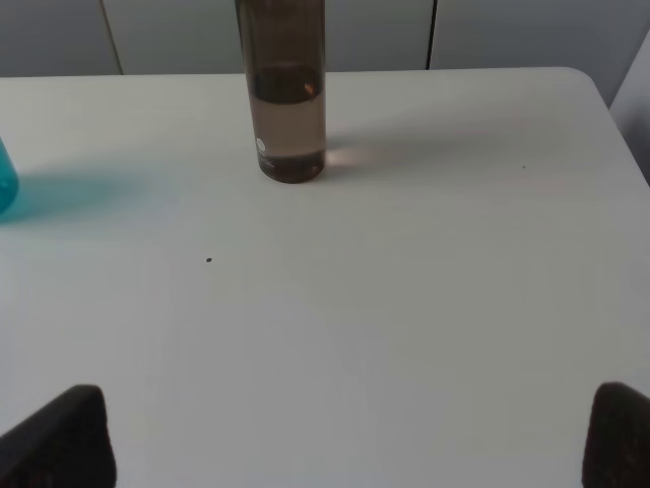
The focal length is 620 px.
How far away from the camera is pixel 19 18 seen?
783mm

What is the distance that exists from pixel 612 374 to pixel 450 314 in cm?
11.5

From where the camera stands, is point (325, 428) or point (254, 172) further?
point (254, 172)

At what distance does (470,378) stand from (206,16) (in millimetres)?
586

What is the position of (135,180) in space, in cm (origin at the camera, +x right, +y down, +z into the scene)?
(-17.3, -5.9, 56.2)

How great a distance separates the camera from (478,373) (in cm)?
42.8

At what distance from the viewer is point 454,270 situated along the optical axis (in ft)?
1.605

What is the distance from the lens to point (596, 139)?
0.604 meters

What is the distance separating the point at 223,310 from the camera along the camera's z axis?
463 mm

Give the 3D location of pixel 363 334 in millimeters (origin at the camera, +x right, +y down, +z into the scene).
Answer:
(26, 65, 449)

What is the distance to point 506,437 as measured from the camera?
39.8 cm

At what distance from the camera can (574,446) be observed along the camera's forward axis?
1.288 ft

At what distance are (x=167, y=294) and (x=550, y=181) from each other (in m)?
0.350

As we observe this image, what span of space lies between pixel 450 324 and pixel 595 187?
21.1cm

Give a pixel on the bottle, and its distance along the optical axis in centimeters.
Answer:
(289, 102), 49.6 centimeters

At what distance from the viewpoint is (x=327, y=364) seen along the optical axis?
1.417ft

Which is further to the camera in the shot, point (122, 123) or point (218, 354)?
point (122, 123)
